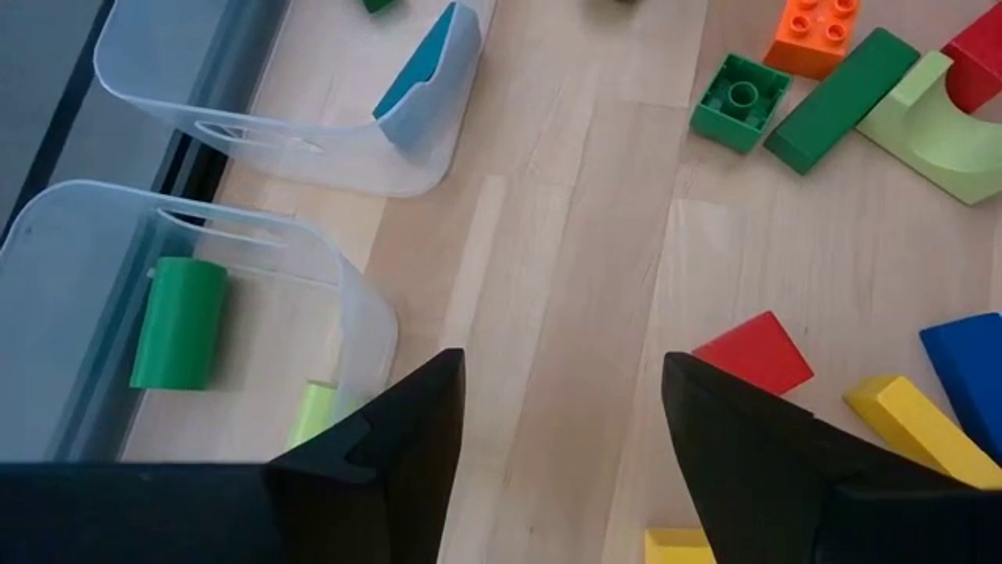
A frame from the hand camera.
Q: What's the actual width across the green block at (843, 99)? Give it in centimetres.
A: 2.4
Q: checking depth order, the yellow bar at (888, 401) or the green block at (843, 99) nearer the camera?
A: yellow bar
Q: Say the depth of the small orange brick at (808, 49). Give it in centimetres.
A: 23.5
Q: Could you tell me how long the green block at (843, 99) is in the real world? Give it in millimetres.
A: 77
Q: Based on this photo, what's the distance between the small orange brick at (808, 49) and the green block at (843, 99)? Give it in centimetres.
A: 2.9
